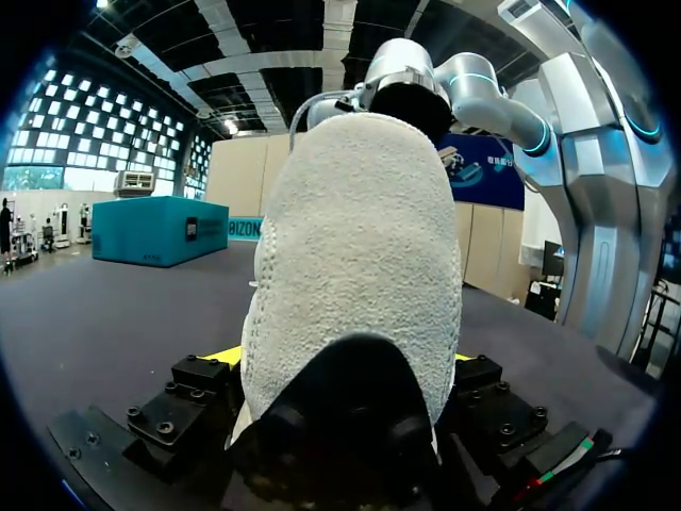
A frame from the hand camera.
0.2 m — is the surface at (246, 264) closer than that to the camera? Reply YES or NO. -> NO
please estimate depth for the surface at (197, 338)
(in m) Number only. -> 0.153
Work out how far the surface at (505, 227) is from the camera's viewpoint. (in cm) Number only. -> 213.5
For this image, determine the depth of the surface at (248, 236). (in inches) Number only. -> 61.6
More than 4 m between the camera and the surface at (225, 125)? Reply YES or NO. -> YES
